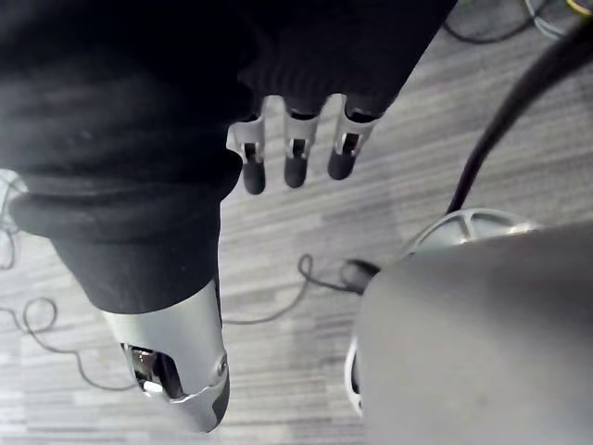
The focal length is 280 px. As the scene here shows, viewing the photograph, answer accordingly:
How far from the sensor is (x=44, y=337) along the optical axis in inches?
33.67

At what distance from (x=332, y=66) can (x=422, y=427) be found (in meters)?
0.112

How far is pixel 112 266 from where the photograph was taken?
0.057m

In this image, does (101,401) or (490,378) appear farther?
(101,401)

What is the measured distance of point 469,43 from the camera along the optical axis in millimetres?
603

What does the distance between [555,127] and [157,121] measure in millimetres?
746

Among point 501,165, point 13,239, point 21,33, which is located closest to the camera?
point 21,33

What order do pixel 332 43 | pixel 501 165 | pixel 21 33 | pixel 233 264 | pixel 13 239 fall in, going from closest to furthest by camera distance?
pixel 21 33 → pixel 332 43 → pixel 501 165 → pixel 233 264 → pixel 13 239

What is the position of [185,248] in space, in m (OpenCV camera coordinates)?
(-0.022, 0.003, 0.061)

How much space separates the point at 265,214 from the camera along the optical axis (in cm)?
69.0

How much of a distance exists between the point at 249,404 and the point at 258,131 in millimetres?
691

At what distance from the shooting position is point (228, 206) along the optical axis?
72.3cm

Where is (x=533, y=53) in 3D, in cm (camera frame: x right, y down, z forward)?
(50.7, -37.0, 56.0)

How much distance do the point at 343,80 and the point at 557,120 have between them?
2.289 ft

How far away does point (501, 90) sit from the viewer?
0.569m

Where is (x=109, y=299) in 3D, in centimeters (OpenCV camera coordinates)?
(-3.8, 1.4, 6.1)

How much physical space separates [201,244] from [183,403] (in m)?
0.045

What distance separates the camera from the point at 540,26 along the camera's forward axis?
0.561 meters

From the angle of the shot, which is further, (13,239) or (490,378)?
(13,239)

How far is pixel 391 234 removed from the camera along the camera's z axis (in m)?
0.598

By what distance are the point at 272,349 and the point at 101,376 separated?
509 millimetres

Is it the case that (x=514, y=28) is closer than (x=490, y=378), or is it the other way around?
(x=490, y=378)

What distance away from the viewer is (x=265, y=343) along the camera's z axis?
65.9 centimetres
